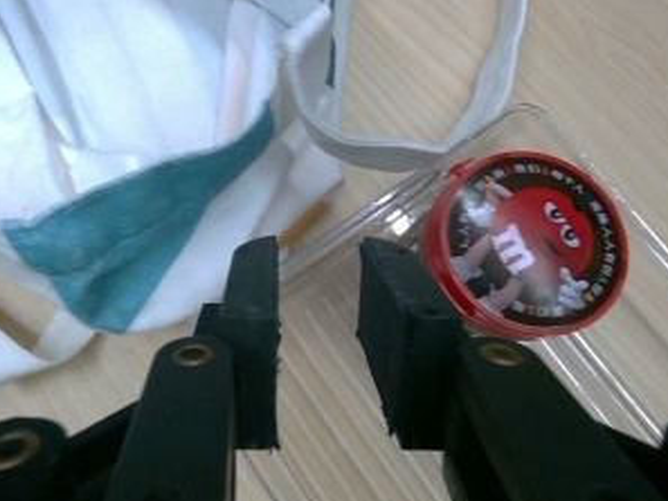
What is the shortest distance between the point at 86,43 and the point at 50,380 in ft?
0.586

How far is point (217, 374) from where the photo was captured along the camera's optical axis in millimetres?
66

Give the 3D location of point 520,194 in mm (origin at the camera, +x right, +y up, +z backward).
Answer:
(63, 19, -174)

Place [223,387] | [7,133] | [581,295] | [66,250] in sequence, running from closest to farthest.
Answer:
[223,387] < [66,250] < [581,295] < [7,133]

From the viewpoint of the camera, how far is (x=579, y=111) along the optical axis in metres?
0.284

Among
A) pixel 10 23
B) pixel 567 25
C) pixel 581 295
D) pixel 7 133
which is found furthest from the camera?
pixel 567 25

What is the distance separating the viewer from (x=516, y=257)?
16.8cm

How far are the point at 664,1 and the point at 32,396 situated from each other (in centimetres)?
40.8

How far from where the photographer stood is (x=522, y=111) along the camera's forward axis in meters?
0.280

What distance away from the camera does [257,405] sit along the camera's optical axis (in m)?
0.076

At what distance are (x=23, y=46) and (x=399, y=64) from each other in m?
0.201

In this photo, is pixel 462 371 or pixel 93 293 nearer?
pixel 462 371

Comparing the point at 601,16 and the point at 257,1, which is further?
the point at 601,16

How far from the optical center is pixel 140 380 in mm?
217

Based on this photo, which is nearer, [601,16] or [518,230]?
[518,230]

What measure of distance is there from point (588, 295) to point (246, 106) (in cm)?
17.2

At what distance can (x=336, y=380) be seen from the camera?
23.0 cm

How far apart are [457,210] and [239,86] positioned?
138 mm

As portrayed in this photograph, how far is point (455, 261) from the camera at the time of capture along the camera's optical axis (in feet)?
0.549

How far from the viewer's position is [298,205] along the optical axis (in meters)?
0.212

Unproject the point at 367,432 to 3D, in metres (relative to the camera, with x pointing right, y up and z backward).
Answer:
(0.015, -0.083, -0.226)

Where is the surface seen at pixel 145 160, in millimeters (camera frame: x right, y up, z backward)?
(-97, 46, -240)

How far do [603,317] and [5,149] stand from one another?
29.9 centimetres
